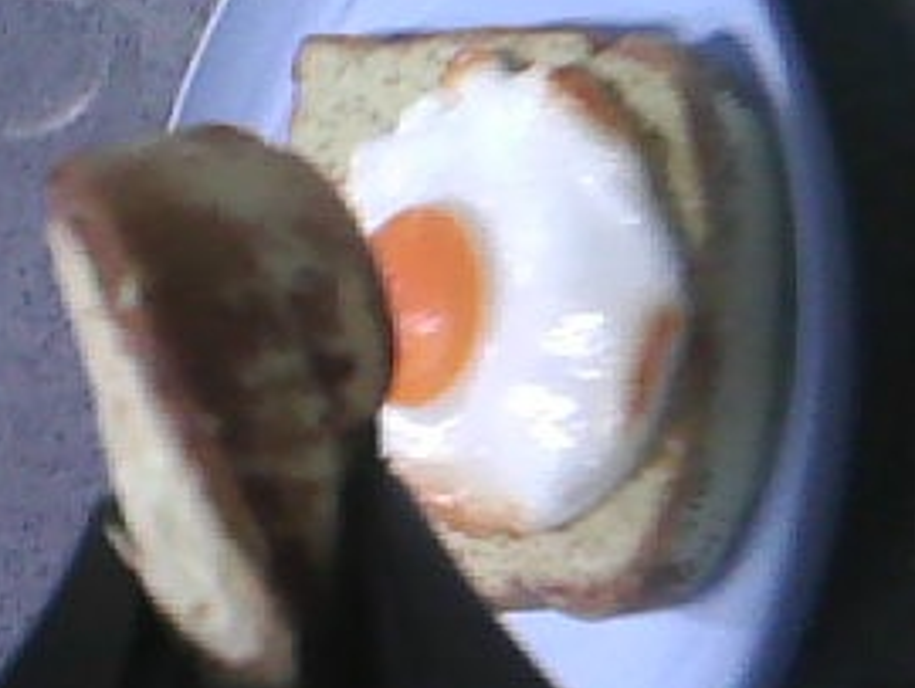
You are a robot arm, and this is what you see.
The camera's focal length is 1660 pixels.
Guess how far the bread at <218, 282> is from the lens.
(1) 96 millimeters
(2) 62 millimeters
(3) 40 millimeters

(1)

